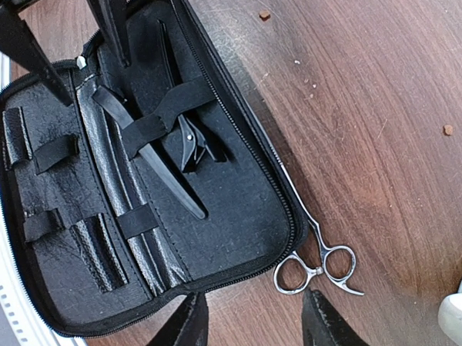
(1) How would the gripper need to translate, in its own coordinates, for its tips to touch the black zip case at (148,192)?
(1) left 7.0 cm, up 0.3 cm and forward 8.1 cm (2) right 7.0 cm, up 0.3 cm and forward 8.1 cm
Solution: 1
